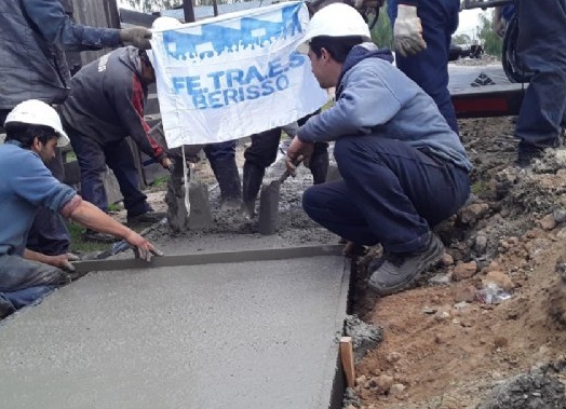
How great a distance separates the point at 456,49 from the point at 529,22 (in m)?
3.78

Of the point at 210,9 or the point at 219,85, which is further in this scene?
the point at 210,9

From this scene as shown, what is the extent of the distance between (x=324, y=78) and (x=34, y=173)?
154 cm

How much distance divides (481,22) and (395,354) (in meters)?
14.6

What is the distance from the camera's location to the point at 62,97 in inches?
186

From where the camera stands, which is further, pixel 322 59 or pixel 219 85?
pixel 219 85

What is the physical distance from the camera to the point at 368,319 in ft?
10.1

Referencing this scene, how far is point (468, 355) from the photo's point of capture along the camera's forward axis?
8.09 feet

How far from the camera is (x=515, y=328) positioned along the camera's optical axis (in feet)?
8.26

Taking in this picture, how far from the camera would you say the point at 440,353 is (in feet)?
8.42

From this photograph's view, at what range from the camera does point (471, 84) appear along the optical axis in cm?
607

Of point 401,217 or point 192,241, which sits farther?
point 192,241

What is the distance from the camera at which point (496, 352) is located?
2410mm

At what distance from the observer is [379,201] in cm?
318

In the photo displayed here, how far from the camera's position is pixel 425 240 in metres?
3.24

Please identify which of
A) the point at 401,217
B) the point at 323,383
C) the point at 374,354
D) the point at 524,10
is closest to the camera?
the point at 323,383

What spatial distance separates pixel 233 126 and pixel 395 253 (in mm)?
1582

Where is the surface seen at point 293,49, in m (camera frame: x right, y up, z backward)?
(0.06, 0.98, -4.38)

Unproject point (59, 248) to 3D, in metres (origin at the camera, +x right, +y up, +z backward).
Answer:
(-1.44, -0.29, -4.50)

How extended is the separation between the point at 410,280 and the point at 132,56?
2.67 m

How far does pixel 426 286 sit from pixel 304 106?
5.24ft

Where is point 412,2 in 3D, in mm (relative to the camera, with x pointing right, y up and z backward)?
(713, 1117, -3844)

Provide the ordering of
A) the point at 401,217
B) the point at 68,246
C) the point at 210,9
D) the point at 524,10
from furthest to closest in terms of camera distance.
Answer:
1. the point at 210,9
2. the point at 68,246
3. the point at 524,10
4. the point at 401,217
